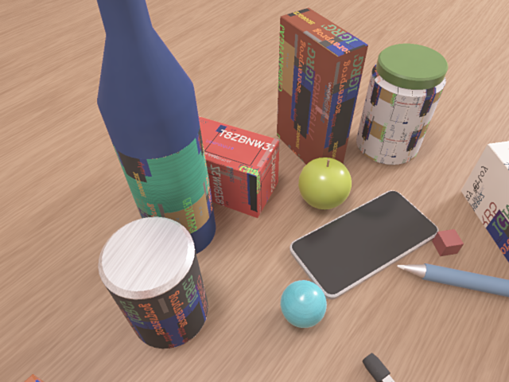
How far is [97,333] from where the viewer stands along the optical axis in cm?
37.6

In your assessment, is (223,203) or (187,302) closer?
(187,302)

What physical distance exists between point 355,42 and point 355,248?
0.211 m

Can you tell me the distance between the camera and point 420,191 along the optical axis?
485mm

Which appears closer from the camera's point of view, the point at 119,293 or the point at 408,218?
the point at 119,293

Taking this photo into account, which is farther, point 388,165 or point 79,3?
point 79,3

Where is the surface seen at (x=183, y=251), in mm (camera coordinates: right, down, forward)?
(-55, 46, 305)

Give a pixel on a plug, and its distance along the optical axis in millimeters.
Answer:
[377, 368], 339 millimeters

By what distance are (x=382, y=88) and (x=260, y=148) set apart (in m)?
0.153

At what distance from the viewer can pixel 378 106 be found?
0.460m

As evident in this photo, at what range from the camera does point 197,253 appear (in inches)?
17.01

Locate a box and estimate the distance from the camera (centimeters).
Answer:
[317,85], 42.1 centimeters

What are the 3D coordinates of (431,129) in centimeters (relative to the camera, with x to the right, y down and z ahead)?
(25.1, -8.7, 56.0)

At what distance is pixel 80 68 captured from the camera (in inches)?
26.87

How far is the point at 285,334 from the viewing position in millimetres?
372

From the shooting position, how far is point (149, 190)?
345 millimetres

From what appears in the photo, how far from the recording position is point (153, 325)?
0.321 m

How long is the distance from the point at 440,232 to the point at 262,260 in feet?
0.630

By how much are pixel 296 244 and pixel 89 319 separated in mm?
221
